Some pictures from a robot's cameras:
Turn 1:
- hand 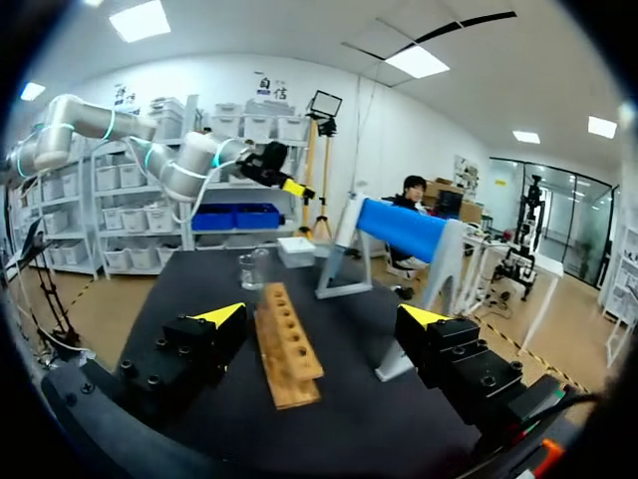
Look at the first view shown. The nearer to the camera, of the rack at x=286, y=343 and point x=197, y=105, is the rack at x=286, y=343.
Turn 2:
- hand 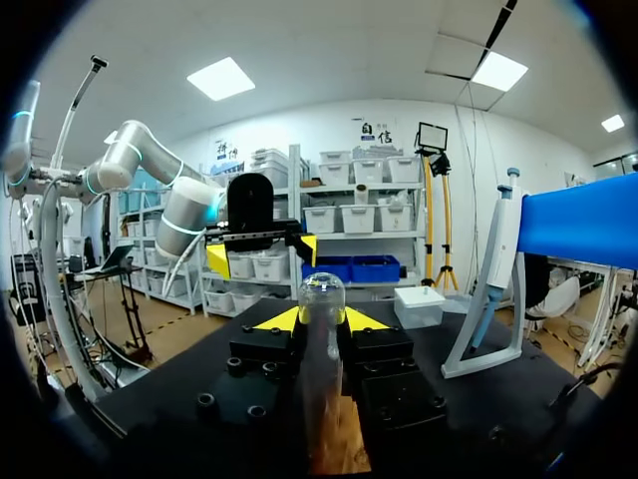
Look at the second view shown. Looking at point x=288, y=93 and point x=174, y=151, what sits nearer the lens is point x=288, y=93.
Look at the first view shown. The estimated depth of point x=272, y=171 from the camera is 0.43 m.
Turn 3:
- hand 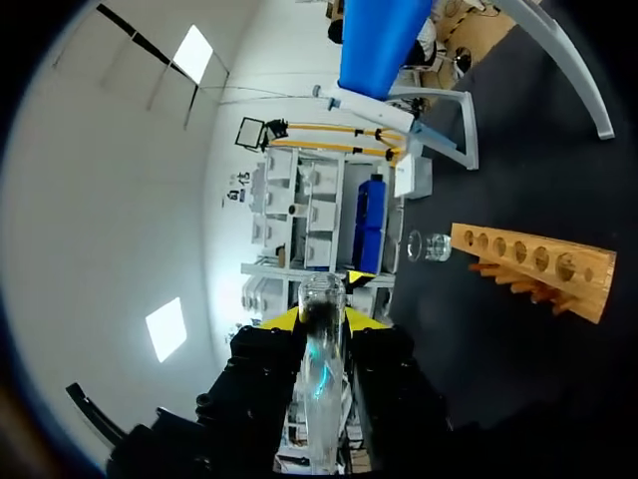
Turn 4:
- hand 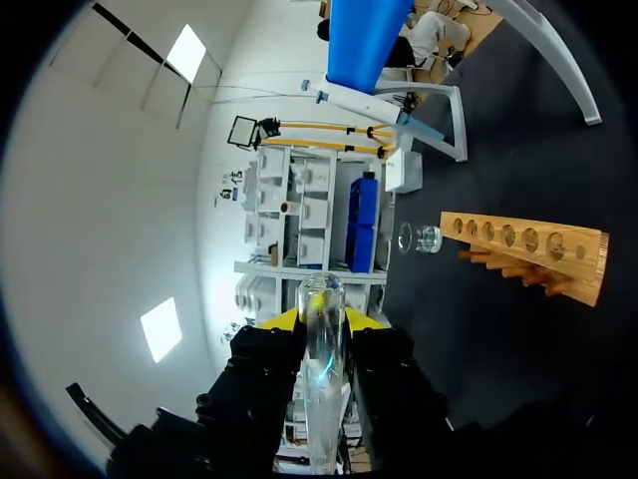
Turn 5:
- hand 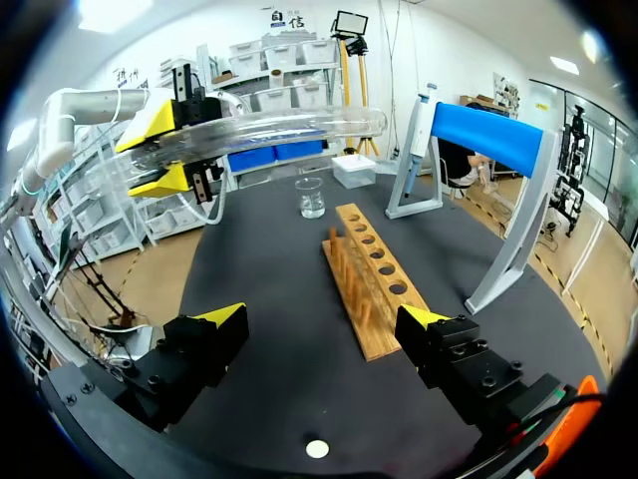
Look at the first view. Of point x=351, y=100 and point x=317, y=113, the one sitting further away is point x=351, y=100.
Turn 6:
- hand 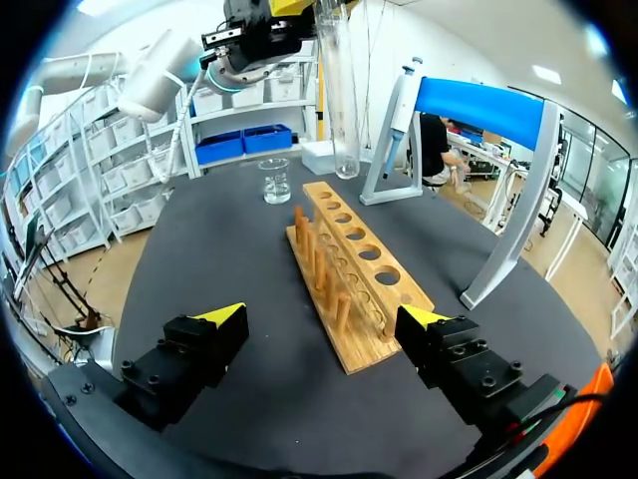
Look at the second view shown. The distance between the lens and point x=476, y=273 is 2.01 m.
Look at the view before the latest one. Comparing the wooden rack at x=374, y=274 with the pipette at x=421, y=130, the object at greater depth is the pipette.
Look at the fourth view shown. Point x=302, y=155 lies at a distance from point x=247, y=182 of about 0.78 m.
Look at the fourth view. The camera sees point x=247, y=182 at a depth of 2.33 m.
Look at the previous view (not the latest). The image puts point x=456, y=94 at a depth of 2.20 m.
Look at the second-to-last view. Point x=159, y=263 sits 1.61 m from the camera.
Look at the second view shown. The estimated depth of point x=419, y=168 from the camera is 1.66 m.
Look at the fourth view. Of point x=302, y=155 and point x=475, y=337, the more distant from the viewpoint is point x=302, y=155.
